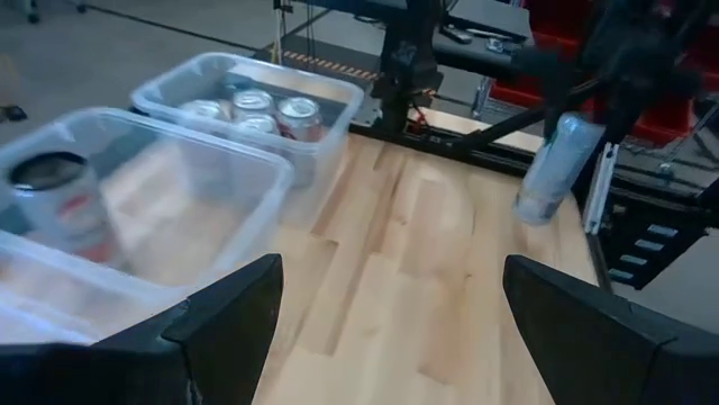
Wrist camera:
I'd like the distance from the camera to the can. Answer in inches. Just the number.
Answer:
21.3
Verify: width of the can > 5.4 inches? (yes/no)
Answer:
No
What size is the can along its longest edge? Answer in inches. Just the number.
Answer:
7.0
